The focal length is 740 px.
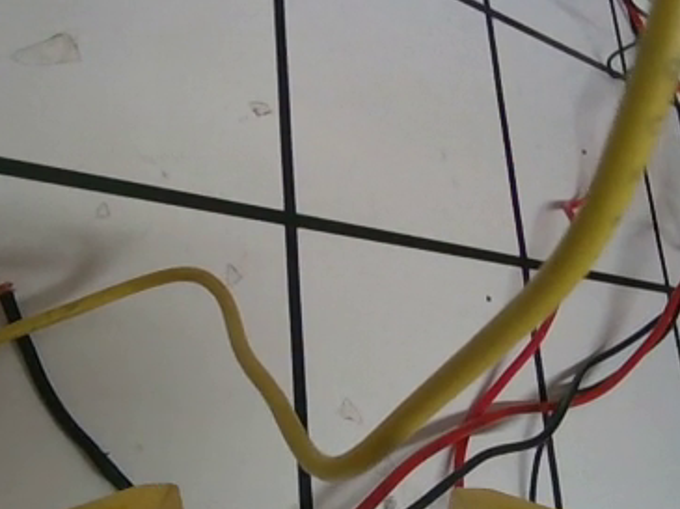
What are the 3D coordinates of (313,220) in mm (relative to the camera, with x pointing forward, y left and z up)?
(200, 7, 9)

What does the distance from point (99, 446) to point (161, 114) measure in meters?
0.079

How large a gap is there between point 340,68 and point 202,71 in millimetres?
50

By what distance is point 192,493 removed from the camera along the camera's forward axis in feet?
0.517

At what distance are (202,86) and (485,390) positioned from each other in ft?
0.403

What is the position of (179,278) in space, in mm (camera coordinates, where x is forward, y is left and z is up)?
(162, 36, -5)

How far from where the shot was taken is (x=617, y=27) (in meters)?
0.356

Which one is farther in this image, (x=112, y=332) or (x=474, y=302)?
(x=474, y=302)

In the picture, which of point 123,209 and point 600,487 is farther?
point 600,487

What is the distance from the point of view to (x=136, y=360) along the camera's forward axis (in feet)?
0.514

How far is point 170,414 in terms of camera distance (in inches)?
6.24

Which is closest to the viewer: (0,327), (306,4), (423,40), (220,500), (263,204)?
(0,327)

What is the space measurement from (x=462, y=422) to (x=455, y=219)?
64 millimetres

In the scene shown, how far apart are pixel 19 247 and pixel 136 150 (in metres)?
0.037

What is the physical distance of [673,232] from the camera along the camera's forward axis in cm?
33.8

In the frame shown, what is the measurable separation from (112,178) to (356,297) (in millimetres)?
74

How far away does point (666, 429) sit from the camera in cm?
29.0

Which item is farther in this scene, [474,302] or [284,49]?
[474,302]

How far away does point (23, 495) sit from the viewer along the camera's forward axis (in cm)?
13.5

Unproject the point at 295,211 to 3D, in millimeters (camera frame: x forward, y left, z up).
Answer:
(196, 12, 11)

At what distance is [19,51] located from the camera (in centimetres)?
15.7

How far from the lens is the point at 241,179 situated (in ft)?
0.615

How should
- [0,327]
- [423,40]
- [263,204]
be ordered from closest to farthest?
[0,327] < [263,204] < [423,40]
